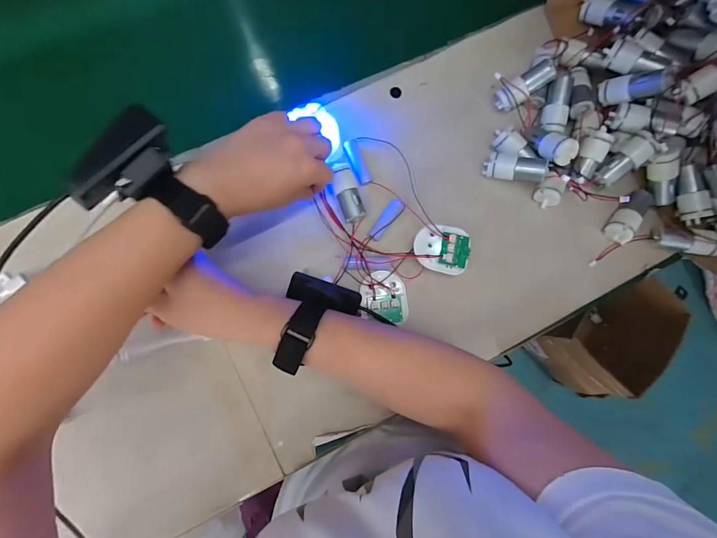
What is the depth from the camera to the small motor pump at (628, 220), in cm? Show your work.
Opposite edges: (645, 190), (612, 241)
Actual span across the line of sight ≈ 6.7 cm
Span in the image = √((645 - 612)² + (241 - 190)²) = 61 px
Focal length ≈ 360 px
Distance from the camera = focal length × actual span / span in the image = 360 × 6.7 / 61 = 39.5 cm
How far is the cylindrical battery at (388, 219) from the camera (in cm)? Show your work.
Opposite edges: (401, 200), (371, 239)
Actual span across the line of sight ≈ 5.2 cm
Span in the image = √((401 - 371)² + (239 - 200)²) = 49 px
Distance from the camera = focal length × actual span / span in the image = 360 × 5.2 / 49 = 38.2 cm
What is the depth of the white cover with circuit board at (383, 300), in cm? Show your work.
Opposite edges: (388, 271), (389, 320)
Actual span across the line of sight ≈ 5.2 cm
Span in the image = √((389 - 388)² + (320 - 271)²) = 49 px
Distance from the camera = focal length × actual span / span in the image = 360 × 5.2 / 49 = 38.2 cm
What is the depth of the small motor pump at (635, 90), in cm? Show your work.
Opposite edges: (597, 94), (674, 79)
Actual span across the line of sight ≈ 8.1 cm
Span in the image = √((674 - 597)² + (94 - 79)²) = 78 px
Distance from the camera = focal length × actual span / span in the image = 360 × 8.1 / 78 = 37.4 cm
